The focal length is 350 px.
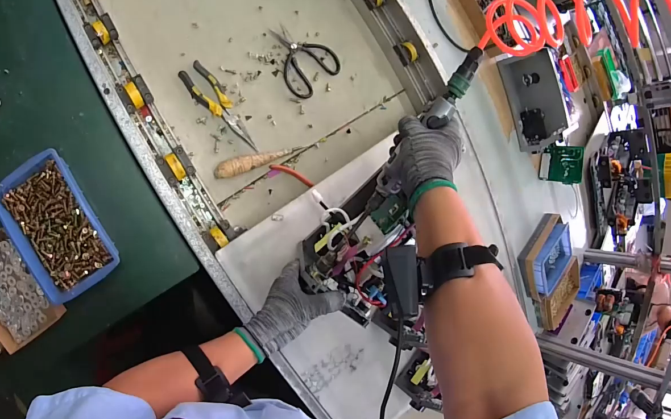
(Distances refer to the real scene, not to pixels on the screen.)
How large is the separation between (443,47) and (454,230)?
1.873 feet

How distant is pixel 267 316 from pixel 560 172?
91.3 centimetres

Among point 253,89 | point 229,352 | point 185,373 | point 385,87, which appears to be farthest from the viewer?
point 385,87

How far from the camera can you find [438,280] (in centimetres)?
31.5

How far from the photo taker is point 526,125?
848mm

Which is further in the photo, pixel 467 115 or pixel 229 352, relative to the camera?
pixel 467 115

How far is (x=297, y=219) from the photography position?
590 millimetres

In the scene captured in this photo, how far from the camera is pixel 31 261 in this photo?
34.9cm

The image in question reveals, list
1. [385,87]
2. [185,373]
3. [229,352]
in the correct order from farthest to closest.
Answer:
1. [385,87]
2. [229,352]
3. [185,373]

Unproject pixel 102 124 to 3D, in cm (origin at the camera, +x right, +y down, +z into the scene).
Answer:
(-34.9, -13.0, 43.0)

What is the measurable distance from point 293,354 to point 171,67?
1.882 ft

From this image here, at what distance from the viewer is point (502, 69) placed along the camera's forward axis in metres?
0.819

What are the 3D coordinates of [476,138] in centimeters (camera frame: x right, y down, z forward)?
(34.1, -16.1, 77.1)

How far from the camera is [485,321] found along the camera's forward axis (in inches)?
10.63

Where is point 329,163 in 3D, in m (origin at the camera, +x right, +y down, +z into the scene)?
(-0.011, -0.091, 0.690)

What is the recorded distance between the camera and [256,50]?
2.006 feet

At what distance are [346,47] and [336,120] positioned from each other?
6.65 inches

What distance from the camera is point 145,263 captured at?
0.469 meters

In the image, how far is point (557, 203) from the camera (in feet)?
3.212

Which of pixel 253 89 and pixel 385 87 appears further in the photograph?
pixel 385 87

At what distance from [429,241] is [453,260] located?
0.041 meters

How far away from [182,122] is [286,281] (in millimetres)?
334

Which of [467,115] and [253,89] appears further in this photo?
[467,115]
